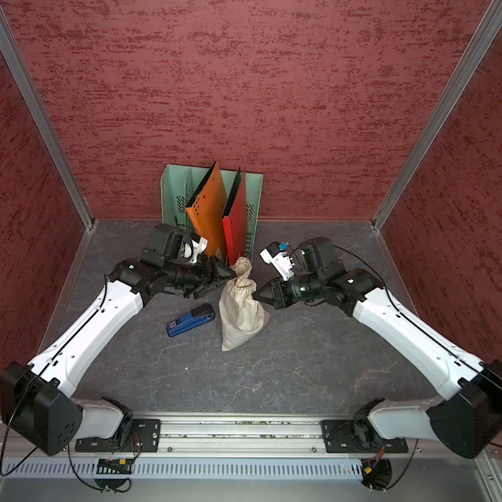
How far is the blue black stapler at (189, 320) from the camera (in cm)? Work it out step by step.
Physical size: about 15.4 cm
Edge pixels: (166, 332), (212, 309)
Size in the image = sqrt((212 - 166)^2 + (332 - 309)^2) = 51 px
Focal length: about 300 px
Depth = focal length * physical size / size in the image = 300 * 15.4 / 51 = 90.6 cm
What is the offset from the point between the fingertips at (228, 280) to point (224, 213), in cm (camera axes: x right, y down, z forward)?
-0.8, -17.1, 9.1
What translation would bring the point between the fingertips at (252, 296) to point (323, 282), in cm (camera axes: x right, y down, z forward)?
12.2, -5.2, -15.4
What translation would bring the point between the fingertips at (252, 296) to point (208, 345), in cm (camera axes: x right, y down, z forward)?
-11.7, 17.1, 16.2
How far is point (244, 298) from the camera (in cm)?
73.6
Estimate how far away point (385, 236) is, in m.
1.24
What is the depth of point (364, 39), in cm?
77.3
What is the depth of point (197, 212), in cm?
86.3
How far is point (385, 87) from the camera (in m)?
0.86
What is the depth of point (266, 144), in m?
1.00
